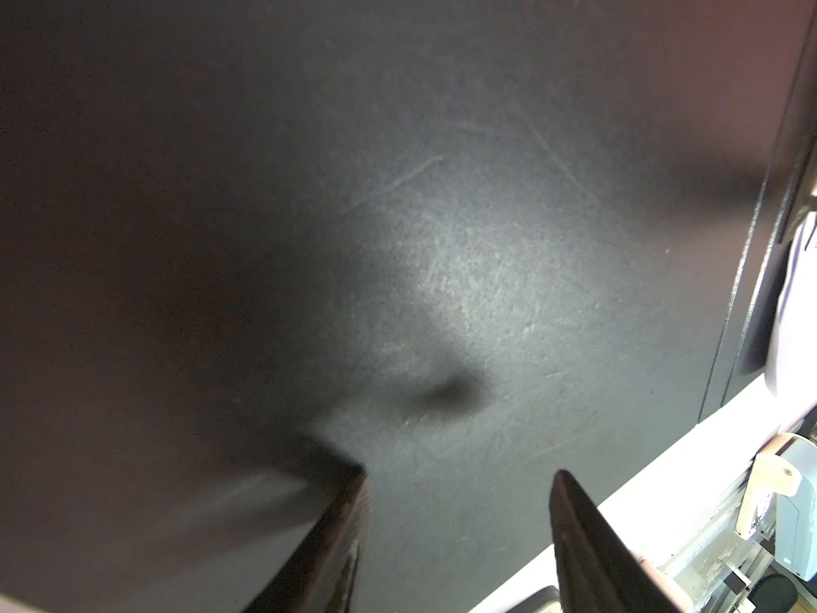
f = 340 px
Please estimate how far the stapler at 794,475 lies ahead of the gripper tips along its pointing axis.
About 15.4 centimetres.

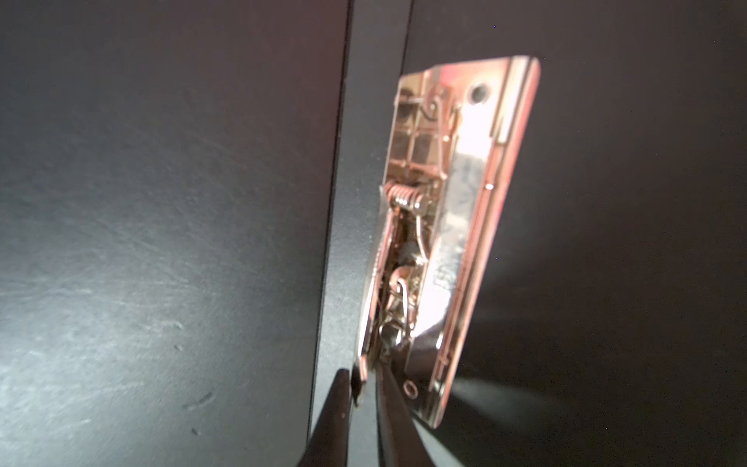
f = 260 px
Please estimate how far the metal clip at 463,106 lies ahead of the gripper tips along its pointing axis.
About 1.4 centimetres.

